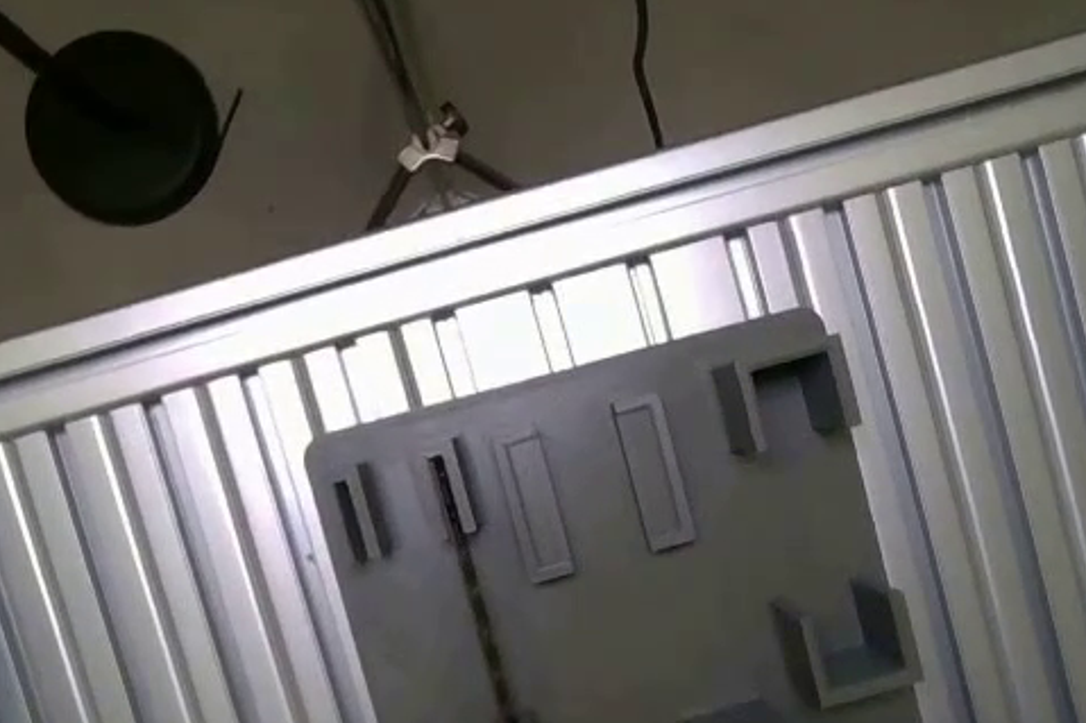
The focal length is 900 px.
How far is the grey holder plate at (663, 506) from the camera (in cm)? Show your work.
Real span ≈ 20.4 cm
Edges: (375, 703), (881, 567)
Span in pixels = sqrt((881 - 375)^2 + (703 - 567)^2) = 524 px
Distance = focal length * real span / span in pixels = 900 * 20.4 / 524 = 35.0 cm
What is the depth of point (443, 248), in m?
0.348
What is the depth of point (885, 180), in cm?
34.8
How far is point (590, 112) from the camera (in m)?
1.125
